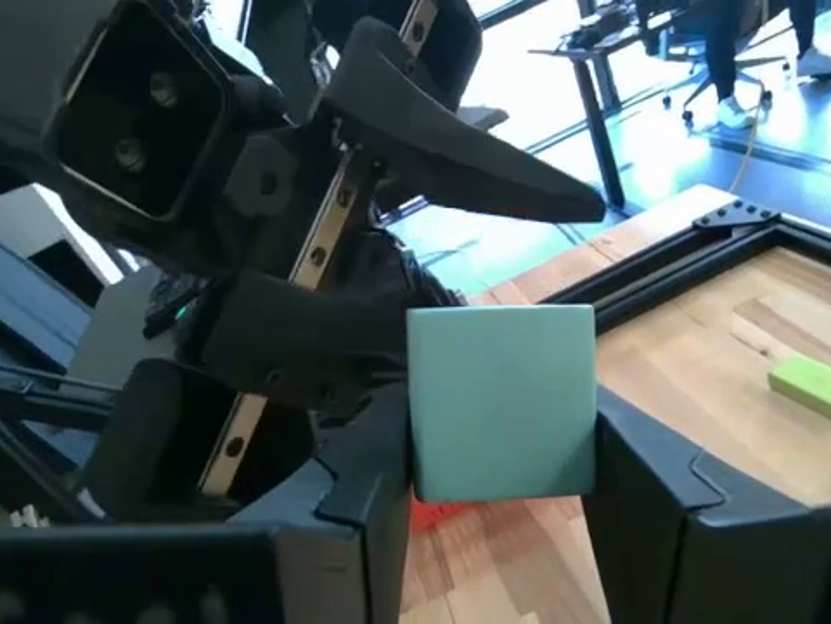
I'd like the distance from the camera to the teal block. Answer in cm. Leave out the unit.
8.9
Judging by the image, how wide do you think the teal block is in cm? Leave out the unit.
2.9
